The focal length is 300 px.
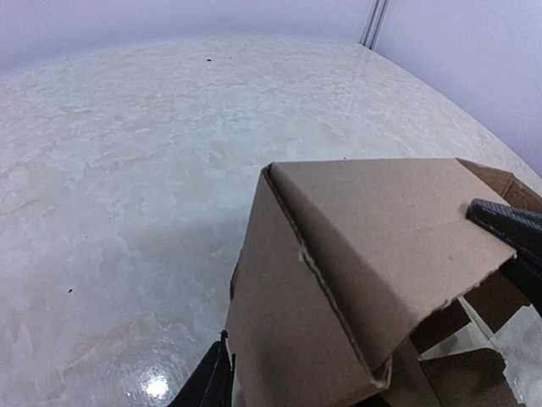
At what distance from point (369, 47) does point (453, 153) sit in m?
0.535

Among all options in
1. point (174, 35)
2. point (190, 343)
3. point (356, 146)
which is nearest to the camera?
point (190, 343)

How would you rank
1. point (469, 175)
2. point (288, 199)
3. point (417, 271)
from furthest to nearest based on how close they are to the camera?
1. point (469, 175)
2. point (288, 199)
3. point (417, 271)

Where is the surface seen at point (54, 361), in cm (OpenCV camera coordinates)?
(-11.7, 8.5, 11.6)

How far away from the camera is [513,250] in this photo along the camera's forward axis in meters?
0.069

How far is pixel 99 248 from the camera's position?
171mm

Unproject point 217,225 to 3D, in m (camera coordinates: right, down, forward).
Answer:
(-0.037, 0.015, 0.202)

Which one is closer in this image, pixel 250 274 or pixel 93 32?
pixel 250 274

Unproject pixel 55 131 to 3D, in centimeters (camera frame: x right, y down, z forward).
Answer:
(-21.8, -7.3, 24.1)

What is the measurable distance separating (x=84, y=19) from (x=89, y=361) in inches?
20.24

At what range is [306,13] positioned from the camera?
0.586 meters

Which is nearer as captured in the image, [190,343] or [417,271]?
[417,271]

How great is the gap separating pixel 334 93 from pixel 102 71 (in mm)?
331

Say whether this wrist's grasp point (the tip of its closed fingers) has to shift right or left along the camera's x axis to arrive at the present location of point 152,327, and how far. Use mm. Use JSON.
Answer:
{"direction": "left", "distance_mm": 67}

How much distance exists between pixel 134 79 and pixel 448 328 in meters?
0.414

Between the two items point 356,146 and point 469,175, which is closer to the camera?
point 469,175

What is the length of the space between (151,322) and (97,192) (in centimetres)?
11.3

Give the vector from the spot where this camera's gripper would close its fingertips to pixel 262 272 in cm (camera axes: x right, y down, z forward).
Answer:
(-0.4, -3.0, -0.7)

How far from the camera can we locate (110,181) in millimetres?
211

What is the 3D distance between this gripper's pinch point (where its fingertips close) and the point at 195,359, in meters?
0.068

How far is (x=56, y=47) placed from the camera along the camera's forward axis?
14.63 inches

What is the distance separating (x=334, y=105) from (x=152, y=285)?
0.310 meters

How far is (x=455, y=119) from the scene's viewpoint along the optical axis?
449 millimetres

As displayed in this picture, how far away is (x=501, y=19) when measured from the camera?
0.404m

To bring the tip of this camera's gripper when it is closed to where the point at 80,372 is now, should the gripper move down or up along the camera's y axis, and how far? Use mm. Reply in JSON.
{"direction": "down", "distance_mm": 37}

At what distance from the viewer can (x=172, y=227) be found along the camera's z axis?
19.4cm

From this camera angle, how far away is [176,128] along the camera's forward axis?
0.893 feet
